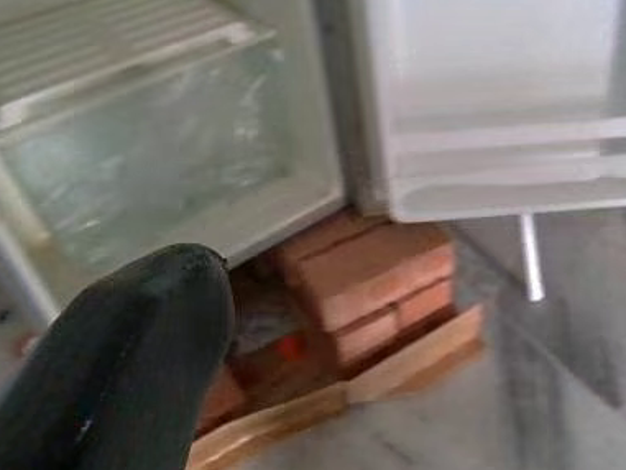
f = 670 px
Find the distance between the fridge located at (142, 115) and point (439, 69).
0.353m.
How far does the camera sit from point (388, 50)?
0.689m.
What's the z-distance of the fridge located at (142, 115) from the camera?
0.811m.
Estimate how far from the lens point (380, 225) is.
0.922m.
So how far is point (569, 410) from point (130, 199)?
0.644m.
